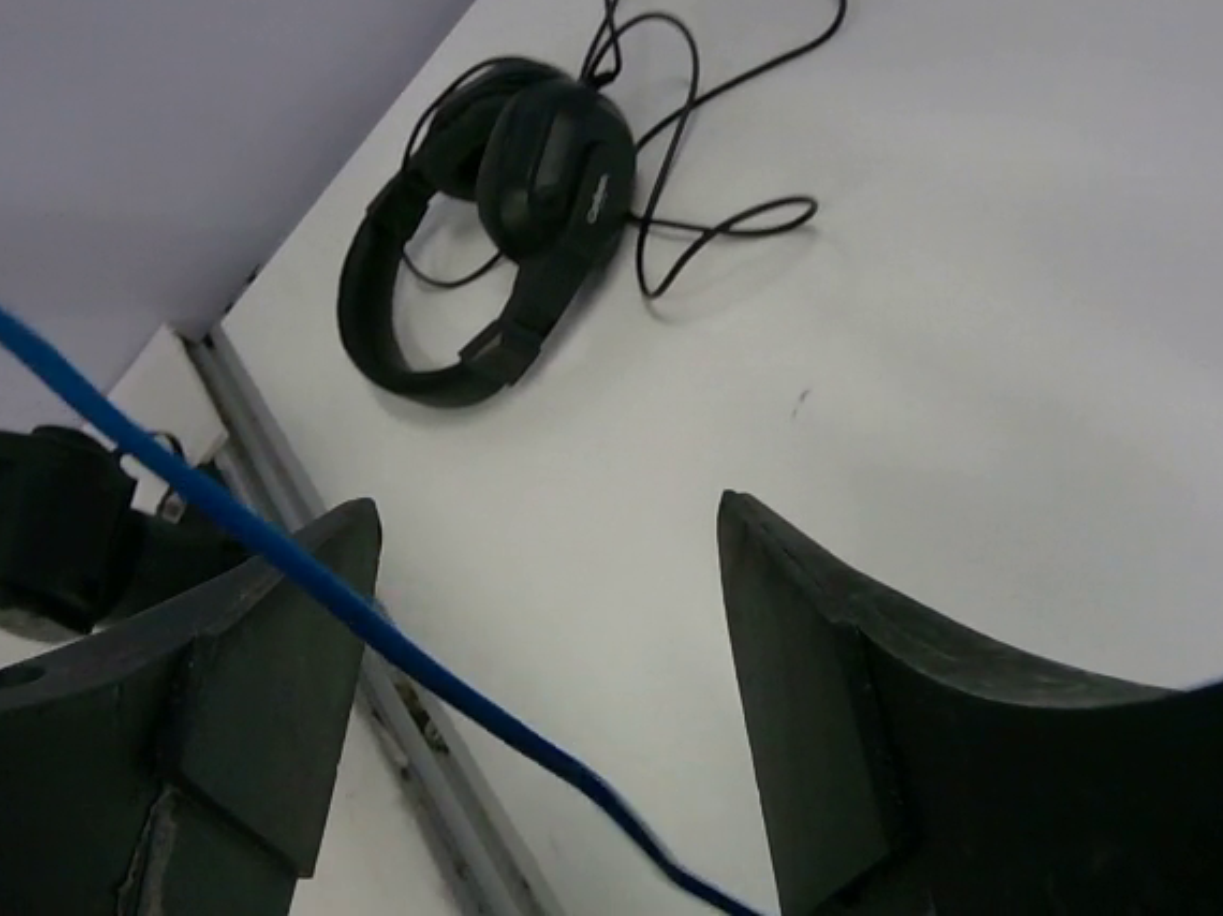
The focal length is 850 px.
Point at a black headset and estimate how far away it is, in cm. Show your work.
Location: (522, 142)
Endpoints: (383, 387), (590, 86)
Apparent size = √((590 - 383)² + (387 - 86)²) = 365 px
Actual size ≈ 17.0 cm
Distance from the camera = focal length · actual size / apparent size = 850 · 17.0 / 365 = 39.6 cm
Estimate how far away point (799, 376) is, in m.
0.317
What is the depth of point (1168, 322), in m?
0.251
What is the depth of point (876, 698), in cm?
7.3
